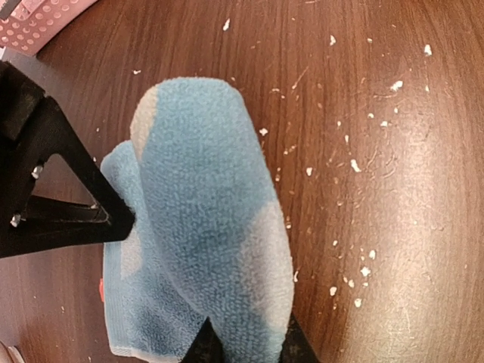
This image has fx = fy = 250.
The lateral move that lines the hand up with the blue towel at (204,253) is 0.6 inches left.
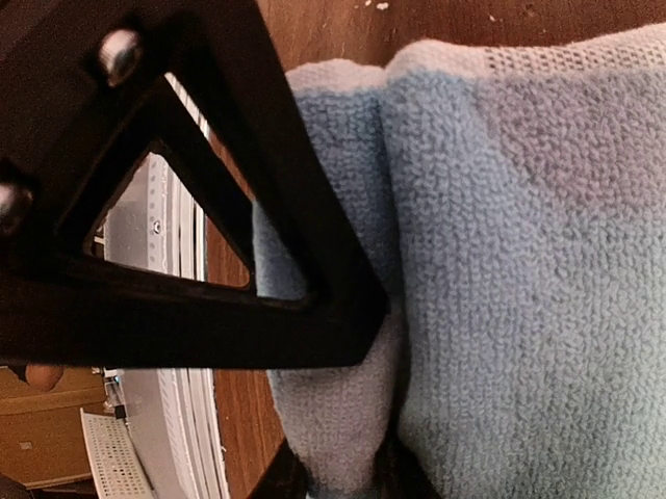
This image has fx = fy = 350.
The lateral move that lines the hand up with the towel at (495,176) is 1.0 inches right.
